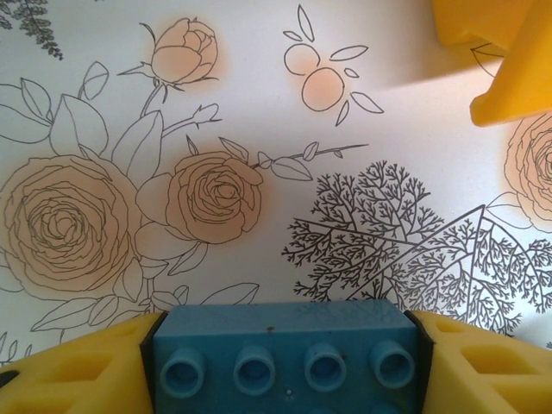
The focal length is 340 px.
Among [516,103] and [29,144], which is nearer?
[516,103]

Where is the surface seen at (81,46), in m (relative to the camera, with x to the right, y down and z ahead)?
(-0.053, -0.043, 0.089)

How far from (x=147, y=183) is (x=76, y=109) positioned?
2.7 centimetres

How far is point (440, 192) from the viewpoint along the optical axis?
9.9 centimetres

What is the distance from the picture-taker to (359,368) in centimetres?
7.4

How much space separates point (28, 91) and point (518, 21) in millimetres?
118

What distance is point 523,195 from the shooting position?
0.101m

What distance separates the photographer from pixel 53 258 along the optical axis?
0.093 metres

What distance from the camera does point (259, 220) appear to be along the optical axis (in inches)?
3.78

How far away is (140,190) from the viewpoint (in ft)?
0.305

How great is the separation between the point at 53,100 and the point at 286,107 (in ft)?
0.207

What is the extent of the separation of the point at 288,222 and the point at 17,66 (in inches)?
3.28

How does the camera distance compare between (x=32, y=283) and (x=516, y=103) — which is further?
(x=32, y=283)

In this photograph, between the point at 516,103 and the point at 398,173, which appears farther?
the point at 398,173

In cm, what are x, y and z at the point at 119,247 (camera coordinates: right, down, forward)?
(-4.5, 1.1, 9.4)

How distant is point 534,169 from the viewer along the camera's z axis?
0.331 ft

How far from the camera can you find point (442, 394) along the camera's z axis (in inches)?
2.83

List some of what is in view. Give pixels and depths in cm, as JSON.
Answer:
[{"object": "blue brick", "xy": [281, 341], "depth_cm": 7.3}]
